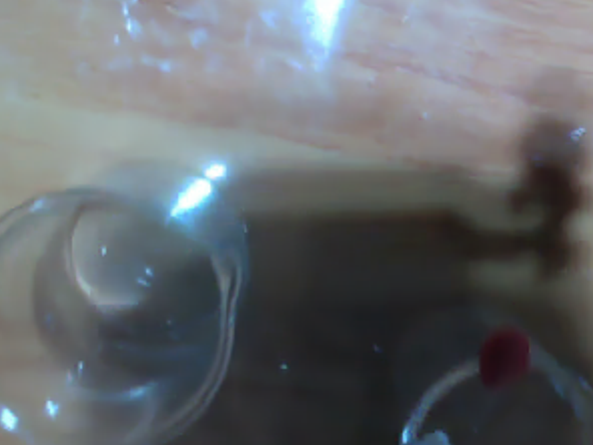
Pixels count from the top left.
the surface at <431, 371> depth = 15 inches.
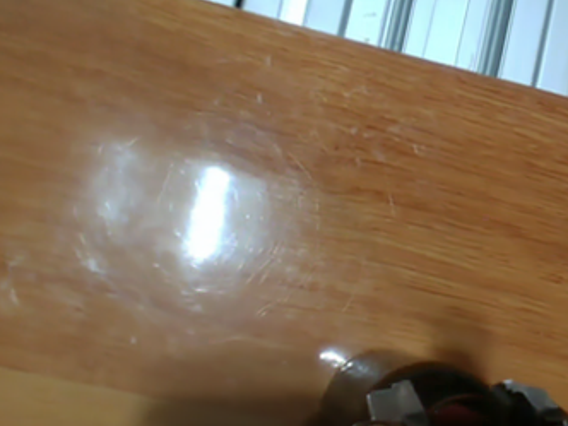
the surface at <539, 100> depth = 14 inches.
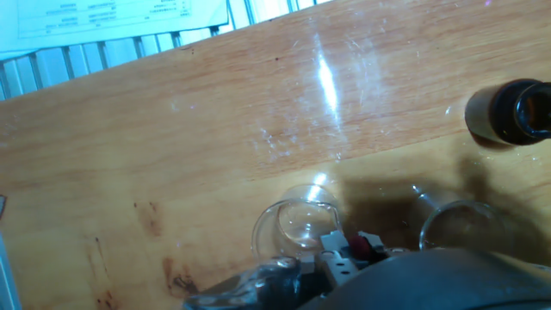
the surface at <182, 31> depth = 17 inches.
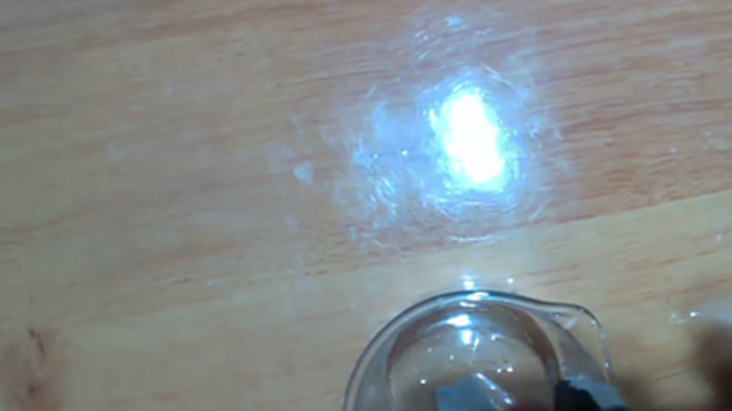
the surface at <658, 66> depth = 13 inches.
